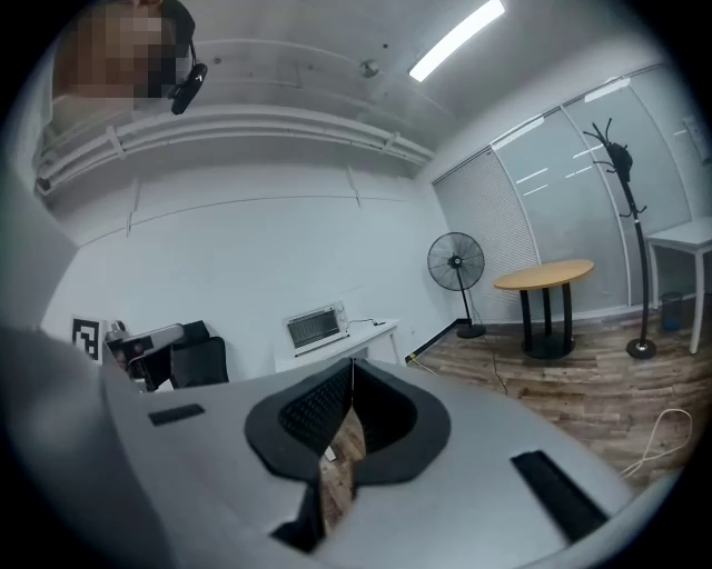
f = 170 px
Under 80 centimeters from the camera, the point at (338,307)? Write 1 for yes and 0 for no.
0
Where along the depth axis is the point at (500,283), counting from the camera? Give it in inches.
It's 50.9 inches away.
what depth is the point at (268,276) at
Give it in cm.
Roughly 137.7 centimeters.
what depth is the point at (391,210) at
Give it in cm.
Close to 220.8 centimeters.
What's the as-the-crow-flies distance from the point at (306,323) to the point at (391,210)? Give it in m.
Straight line: 1.888 meters.
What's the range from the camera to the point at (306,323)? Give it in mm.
It's 1031 millimeters away.
